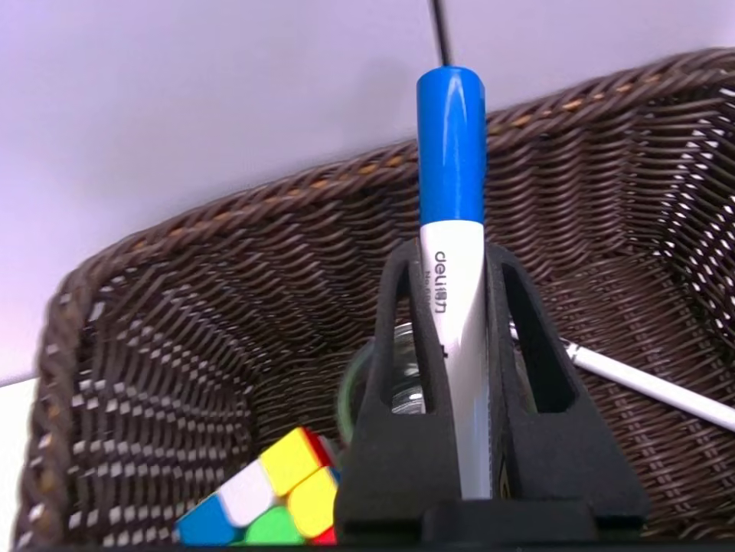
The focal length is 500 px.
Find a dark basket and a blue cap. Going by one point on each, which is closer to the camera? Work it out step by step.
Dark basket: pixel (697, 208), depth ≈ 22.4 cm
Blue cap: pixel (449, 87), depth ≈ 11.6 cm
Depths: 11.6 < 22.4
Answer: blue cap
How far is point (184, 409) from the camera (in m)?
0.219
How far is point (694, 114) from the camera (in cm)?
19.8
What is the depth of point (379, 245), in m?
0.223
